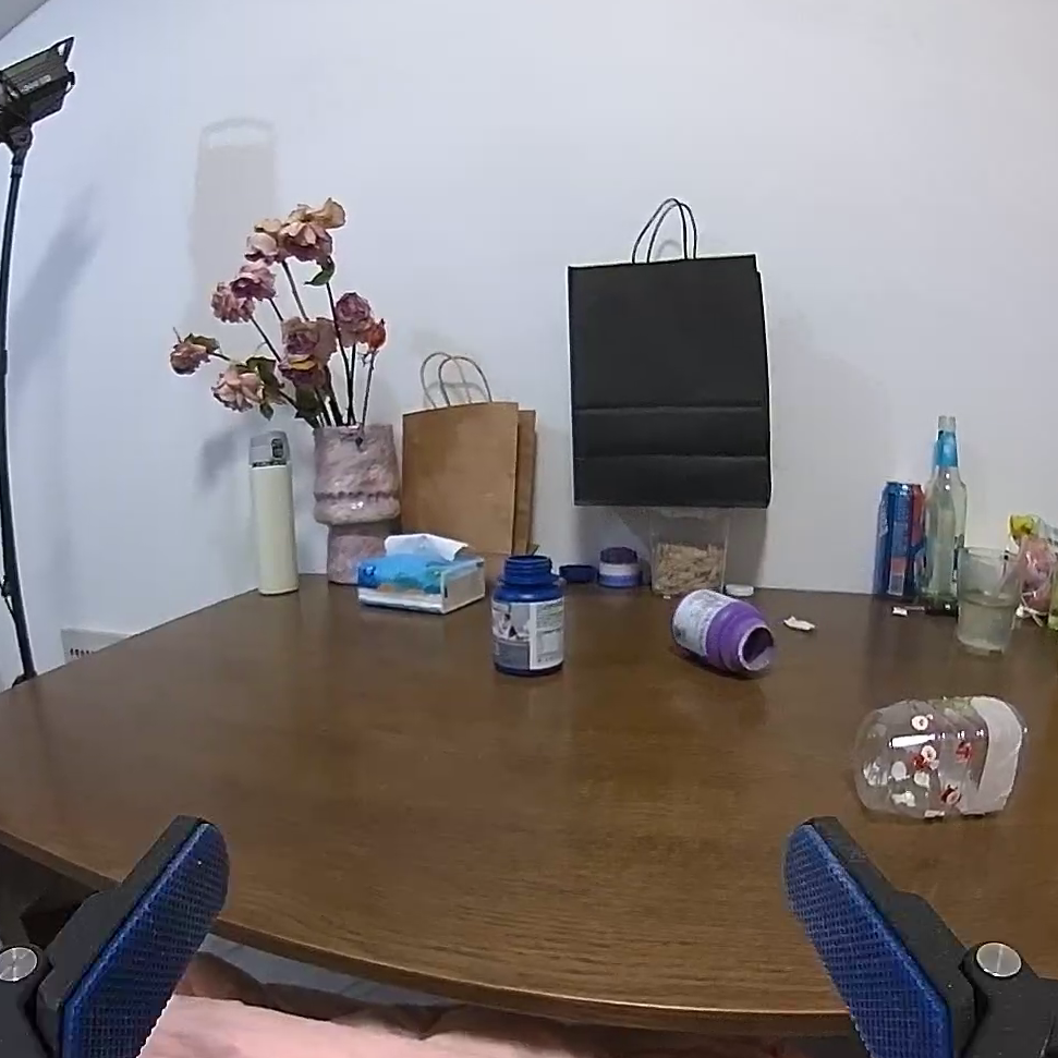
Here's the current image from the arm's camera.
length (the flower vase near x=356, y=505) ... 214 millimetres.
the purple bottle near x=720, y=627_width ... 61 millimetres.
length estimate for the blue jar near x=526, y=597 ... 102 millimetres.
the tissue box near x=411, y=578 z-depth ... 798 millimetres.
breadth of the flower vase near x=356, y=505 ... 125 millimetres.
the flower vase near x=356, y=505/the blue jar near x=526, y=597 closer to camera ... The blue jar.
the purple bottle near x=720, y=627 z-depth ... 555 millimetres.
